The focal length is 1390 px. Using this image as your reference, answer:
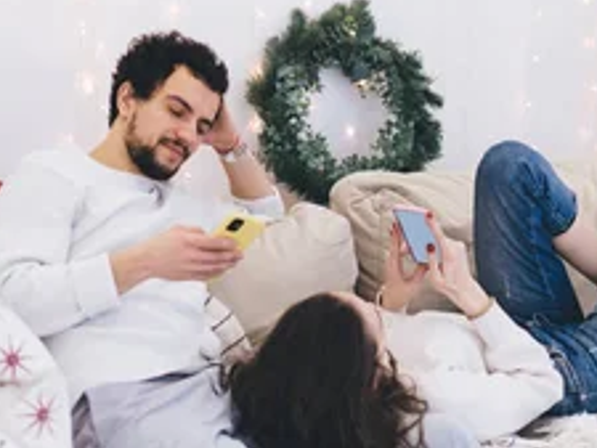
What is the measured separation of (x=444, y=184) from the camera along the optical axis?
2735 millimetres

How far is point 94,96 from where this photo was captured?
109 inches

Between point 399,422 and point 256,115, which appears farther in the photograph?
point 256,115

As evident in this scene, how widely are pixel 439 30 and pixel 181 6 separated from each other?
653 millimetres

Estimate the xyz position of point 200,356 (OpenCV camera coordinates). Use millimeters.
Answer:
(-149, 202, 2136)

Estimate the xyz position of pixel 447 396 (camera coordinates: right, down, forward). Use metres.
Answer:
(0.23, 0.27, 2.13)

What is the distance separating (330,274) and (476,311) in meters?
0.32

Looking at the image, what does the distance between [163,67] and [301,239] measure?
0.50 m

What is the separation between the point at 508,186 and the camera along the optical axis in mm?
2557

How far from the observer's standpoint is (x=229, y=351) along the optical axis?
88.5 inches

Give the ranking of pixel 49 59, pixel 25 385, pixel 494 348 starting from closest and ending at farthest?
pixel 25 385 < pixel 494 348 < pixel 49 59

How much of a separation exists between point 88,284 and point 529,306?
38.3 inches

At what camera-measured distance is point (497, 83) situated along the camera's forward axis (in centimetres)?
330

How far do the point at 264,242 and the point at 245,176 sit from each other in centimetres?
12

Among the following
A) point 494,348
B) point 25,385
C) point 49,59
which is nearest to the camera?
point 25,385

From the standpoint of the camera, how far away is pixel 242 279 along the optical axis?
243 cm

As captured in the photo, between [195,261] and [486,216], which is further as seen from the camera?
[486,216]

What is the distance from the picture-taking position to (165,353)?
204 centimetres

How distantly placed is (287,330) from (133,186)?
331mm

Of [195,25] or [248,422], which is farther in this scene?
[195,25]

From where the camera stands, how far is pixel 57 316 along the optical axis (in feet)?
6.33

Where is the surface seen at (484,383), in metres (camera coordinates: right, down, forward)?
(0.29, 0.25, 2.18)

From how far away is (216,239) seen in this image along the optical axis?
1.96m
